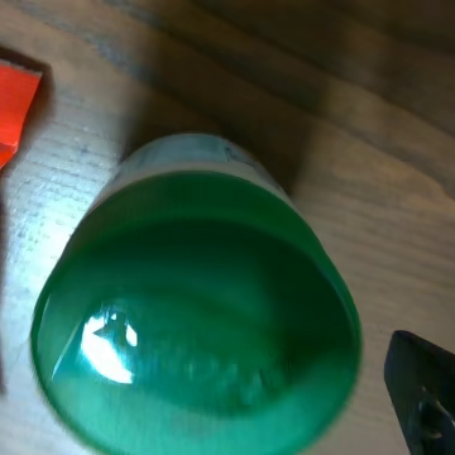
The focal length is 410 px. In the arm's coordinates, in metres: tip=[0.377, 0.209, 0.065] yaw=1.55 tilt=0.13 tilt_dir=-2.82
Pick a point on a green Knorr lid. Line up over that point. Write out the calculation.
Green Knorr lid: pixel (195, 329)
Where the gripper would land: (167, 376)
Offset right in the picture ~ 0.006 m
Offset up in the picture ~ 0.021 m
Picture right, in the arm's axes = (cos(yaw), sin(yaw)) = (cos(1.55), sin(1.55)) = (0.021, 1.000)
Picture up, in the arm's axes = (-sin(yaw), cos(yaw)) = (-1.000, 0.021)
Move = offset right * picture right + offset up * picture up = 0.006 * (0.021, 1.000) + 0.021 * (-1.000, 0.021) = (-0.021, 0.006) m
Goal = tip + move = (0.377, 0.209) + (-0.021, 0.006) = (0.356, 0.215) m
Length of the move = sqrt((-0.021)**2 + 0.006**2) = 0.022 m
Already lined up (within 0.02 m)? 0.022 >= 0.02, so no
